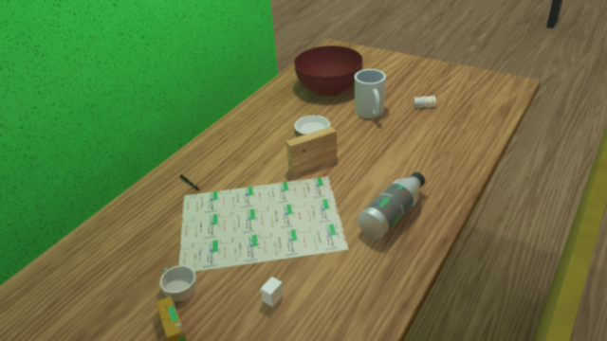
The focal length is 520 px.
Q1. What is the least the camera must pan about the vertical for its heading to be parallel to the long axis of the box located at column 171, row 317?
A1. 22 degrees.

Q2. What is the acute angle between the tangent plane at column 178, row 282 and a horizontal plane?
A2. 1 degree.

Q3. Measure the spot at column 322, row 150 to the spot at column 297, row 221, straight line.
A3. 19 centimetres.

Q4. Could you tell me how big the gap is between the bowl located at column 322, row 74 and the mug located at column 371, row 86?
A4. 3 centimetres.

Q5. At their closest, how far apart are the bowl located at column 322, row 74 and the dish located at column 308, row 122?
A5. 9 centimetres.

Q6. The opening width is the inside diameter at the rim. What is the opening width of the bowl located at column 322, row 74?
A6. 17 centimetres.

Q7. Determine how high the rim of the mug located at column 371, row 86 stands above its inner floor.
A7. 9 centimetres.

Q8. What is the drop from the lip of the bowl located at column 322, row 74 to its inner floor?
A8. 8 centimetres.

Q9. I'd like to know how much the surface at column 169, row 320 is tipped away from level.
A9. 0 degrees.

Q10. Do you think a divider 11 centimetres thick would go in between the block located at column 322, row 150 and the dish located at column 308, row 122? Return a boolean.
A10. False

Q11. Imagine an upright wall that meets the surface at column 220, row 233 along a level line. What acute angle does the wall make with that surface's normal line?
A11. 0 degrees.

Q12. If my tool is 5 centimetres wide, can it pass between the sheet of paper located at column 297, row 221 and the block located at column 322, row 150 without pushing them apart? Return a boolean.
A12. False

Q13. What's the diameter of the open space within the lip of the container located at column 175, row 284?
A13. 5 centimetres.

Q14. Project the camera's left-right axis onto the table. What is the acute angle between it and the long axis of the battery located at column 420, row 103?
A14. 1 degree.

